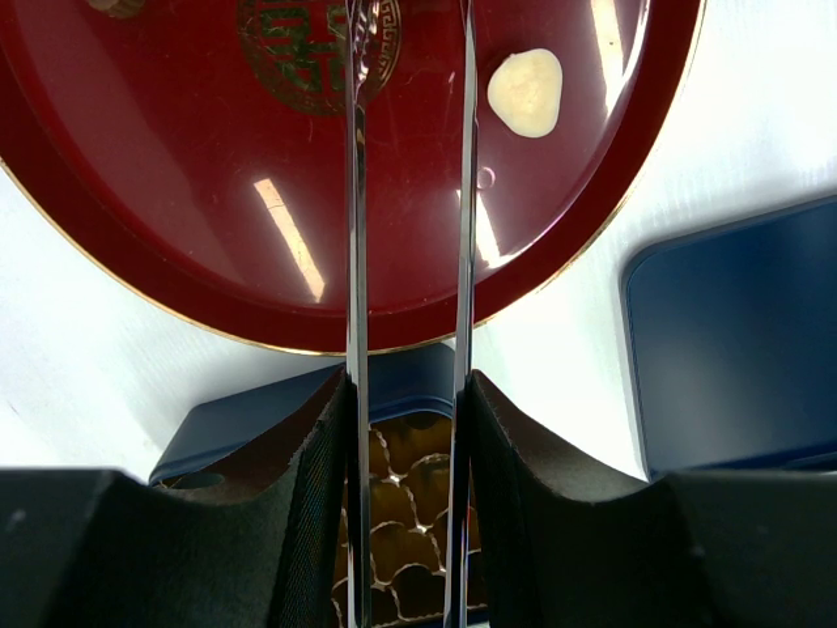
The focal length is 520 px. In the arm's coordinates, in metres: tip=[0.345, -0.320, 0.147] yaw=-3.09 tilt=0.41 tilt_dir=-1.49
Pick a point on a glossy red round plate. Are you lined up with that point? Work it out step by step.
Glossy red round plate: pixel (173, 131)
Where the gripper would land: (414, 242)
Offset right in the picture ≈ -0.112 m
Offset up in the picture ≈ 0.053 m
Picture right, in the arm's axes = (cos(yaw), sin(yaw)) = (cos(-3.09), sin(-3.09)) = (-0.999, -0.052)
Picture up, in the arm's axes = (-sin(yaw), cos(yaw)) = (0.052, -0.999)
Move = offset right * picture right + offset up * picture up = -0.112 * (-0.999, -0.052) + 0.053 * (0.052, -0.999) = (0.115, -0.047) m
Goal = tip + move = (0.345, -0.320) + (0.115, -0.047) = (0.460, -0.367) m
Distance to move = sqrt(0.115^2 + (-0.047)^2) = 0.124 m
Lined up (within 0.02 m)? 0.124 >= 0.02, so no
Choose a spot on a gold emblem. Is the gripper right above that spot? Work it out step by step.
Gold emblem: pixel (292, 38)
Where the gripper would land: (414, 242)
Offset right in the picture ≈ -0.051 m
Offset up in the picture ≈ 0.092 m
Picture right, in the arm's axes = (cos(yaw), sin(yaw)) = (cos(-3.09), sin(-3.09)) = (-0.999, -0.052)
Picture up, in the arm's axes = (-sin(yaw), cos(yaw)) = (0.052, -0.999)
Move = offset right * picture right + offset up * picture up = -0.051 * (-0.999, -0.052) + 0.092 * (0.052, -0.999) = (0.056, -0.089) m
Goal = tip + move = (0.345, -0.320) + (0.056, -0.089) = (0.401, -0.409) m
Distance to move = sqrt(0.056^2 + (-0.089)^2) = 0.105 m
Lined up (within 0.02 m)? 0.105 >= 0.02, so no
